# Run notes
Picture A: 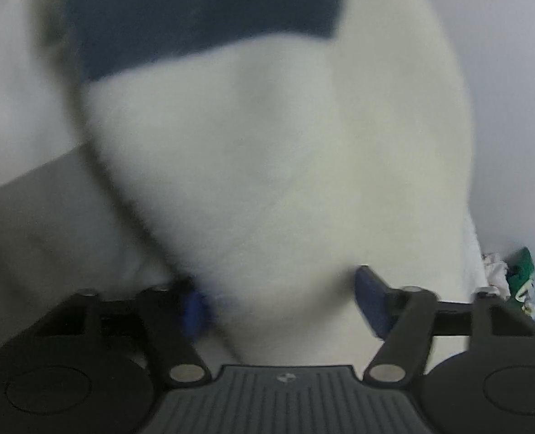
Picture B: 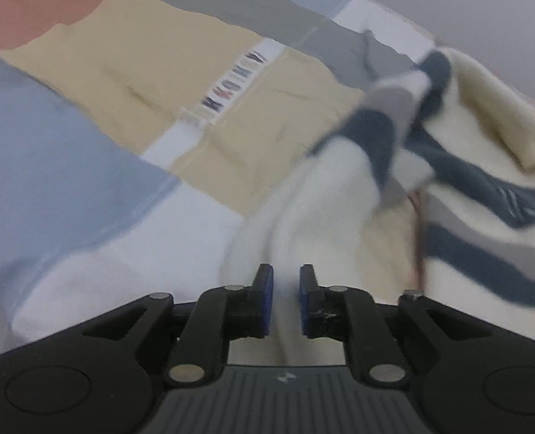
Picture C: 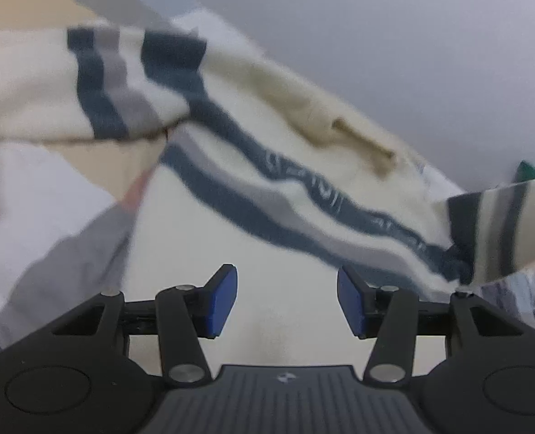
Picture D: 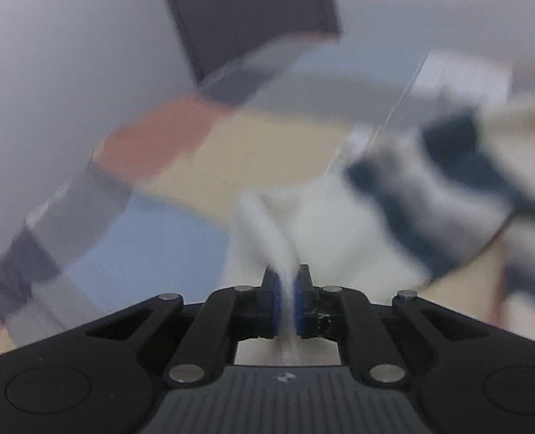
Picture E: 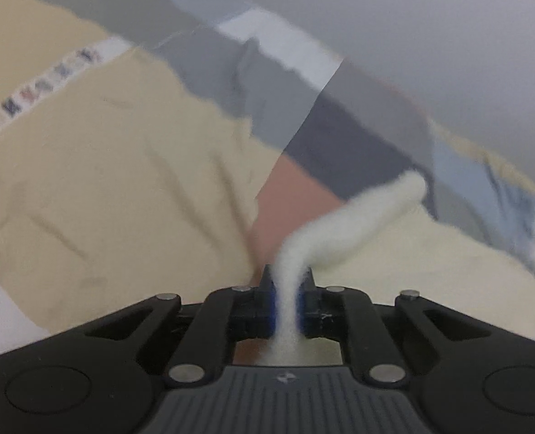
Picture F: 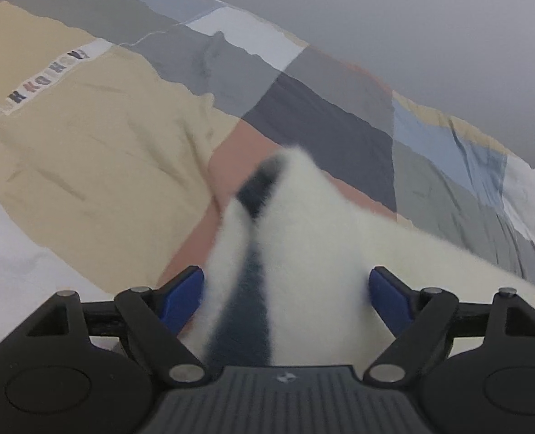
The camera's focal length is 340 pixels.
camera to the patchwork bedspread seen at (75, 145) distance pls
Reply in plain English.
It's 24.2 centimetres away.
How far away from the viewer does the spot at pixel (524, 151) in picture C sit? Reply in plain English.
Approximately 111.5 centimetres.
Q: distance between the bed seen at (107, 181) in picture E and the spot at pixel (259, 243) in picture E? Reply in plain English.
The distance is about 10.9 centimetres.
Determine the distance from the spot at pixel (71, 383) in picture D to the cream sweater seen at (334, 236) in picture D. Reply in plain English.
I get 27.7 centimetres.
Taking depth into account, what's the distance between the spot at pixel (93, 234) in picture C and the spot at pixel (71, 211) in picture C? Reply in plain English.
Roughly 2.8 centimetres in a straight line.
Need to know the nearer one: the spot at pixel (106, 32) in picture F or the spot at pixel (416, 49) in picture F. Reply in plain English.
The closer one is the spot at pixel (106, 32) in picture F.
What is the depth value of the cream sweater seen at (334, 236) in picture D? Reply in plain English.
Close to 31.1 centimetres.
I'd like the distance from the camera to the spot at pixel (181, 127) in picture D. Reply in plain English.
I'd say 56.8 centimetres.
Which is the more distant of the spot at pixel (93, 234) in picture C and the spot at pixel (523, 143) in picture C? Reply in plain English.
Looks like the spot at pixel (523, 143) in picture C.
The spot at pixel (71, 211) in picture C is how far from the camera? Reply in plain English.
The spot at pixel (71, 211) in picture C sits about 23.2 centimetres away.
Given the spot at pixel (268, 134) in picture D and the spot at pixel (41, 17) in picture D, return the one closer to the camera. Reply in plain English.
The spot at pixel (268, 134) in picture D, by the look of it.
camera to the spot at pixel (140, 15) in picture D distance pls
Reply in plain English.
The camera is 143.7 centimetres from the spot at pixel (140, 15) in picture D.
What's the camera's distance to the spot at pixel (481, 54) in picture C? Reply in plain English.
Around 95.1 centimetres.
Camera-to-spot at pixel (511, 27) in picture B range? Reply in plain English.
Around 75.0 centimetres.
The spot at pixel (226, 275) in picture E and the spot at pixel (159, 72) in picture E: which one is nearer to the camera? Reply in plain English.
The spot at pixel (226, 275) in picture E is nearer.
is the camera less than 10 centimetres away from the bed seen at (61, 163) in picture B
no
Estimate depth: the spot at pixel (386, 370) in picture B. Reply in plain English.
Approximately 6.1 centimetres.
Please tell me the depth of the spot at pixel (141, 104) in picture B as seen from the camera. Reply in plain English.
Maybe 28.2 centimetres.
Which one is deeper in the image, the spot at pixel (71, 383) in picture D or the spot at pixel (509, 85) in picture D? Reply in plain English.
The spot at pixel (509, 85) in picture D lies farther out.
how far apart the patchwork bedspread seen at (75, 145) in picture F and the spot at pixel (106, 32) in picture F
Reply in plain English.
About 23.3 centimetres apart.
